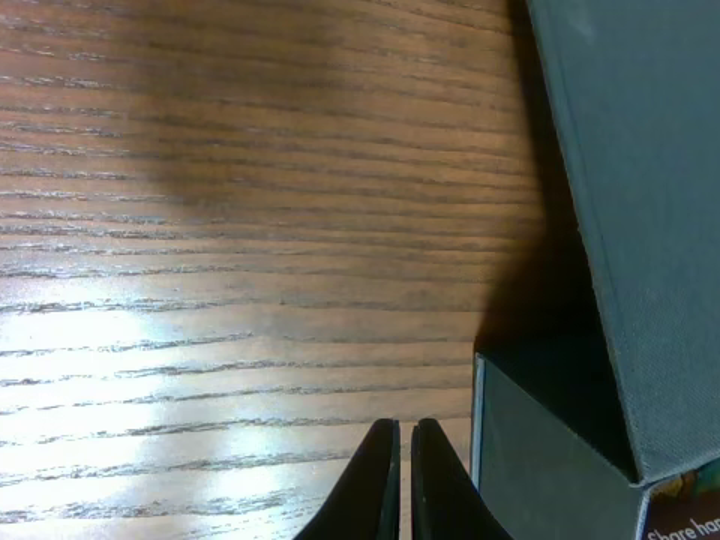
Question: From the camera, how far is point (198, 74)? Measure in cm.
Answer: 13.2 cm

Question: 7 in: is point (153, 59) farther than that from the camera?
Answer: no

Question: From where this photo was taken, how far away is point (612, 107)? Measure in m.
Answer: 0.130 m

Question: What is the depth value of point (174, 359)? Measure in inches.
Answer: 6.0 in

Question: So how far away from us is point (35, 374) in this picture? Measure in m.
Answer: 0.143 m

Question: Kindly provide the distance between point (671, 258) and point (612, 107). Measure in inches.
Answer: 1.8 in

